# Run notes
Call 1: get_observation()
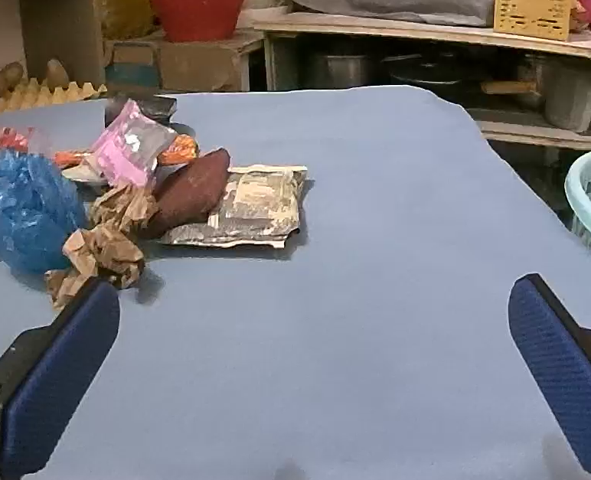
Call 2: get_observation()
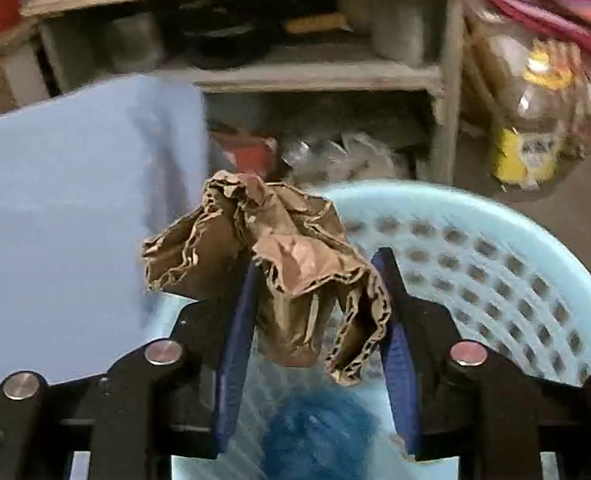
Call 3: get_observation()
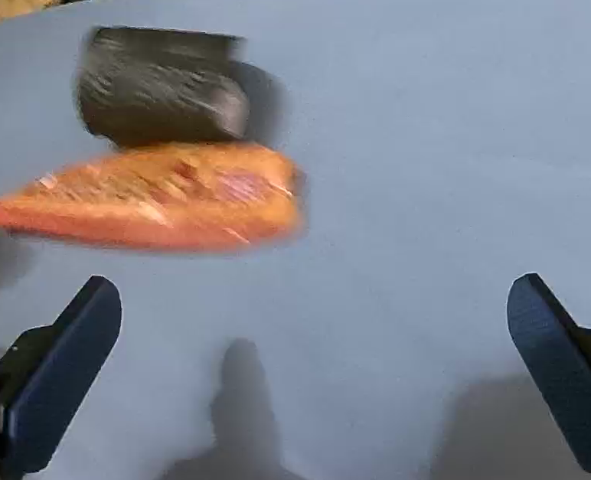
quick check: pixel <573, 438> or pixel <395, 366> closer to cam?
pixel <573, 438>

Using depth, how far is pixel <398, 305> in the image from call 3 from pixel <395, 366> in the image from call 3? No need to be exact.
I get 0.02 m.

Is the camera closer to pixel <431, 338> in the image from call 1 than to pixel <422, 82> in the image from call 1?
yes

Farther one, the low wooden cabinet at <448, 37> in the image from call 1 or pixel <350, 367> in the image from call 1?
My answer is the low wooden cabinet at <448, 37> in the image from call 1.

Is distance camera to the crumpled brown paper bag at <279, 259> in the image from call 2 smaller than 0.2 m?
yes

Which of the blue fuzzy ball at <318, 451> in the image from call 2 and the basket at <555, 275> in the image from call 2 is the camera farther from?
the blue fuzzy ball

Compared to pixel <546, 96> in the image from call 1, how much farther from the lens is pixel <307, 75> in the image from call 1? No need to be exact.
By about 0.15 m.

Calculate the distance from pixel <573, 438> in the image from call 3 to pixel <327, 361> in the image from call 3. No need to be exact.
0.09 m or so.

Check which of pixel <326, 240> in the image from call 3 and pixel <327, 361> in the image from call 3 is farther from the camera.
Pixel <326, 240> in the image from call 3 is more distant.

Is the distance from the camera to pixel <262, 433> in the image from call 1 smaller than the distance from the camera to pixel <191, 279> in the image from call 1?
yes

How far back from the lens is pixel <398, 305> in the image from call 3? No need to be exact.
Roughly 0.17 m from the viewpoint.

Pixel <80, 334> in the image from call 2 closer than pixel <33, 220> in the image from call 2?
yes

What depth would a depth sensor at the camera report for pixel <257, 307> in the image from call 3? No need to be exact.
Close to 0.17 m.

